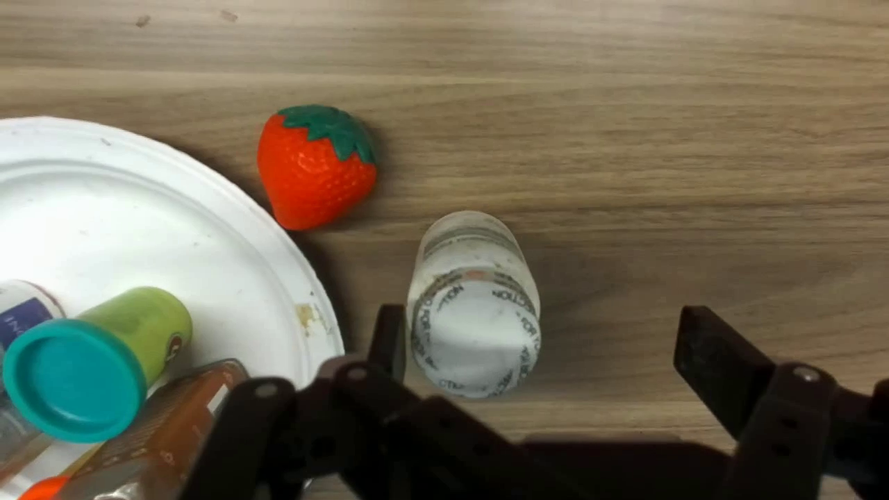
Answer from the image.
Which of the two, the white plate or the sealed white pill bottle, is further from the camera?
the white plate

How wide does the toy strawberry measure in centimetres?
4.4 cm

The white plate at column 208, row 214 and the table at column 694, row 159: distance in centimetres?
20.9 cm

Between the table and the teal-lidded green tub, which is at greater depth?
the table

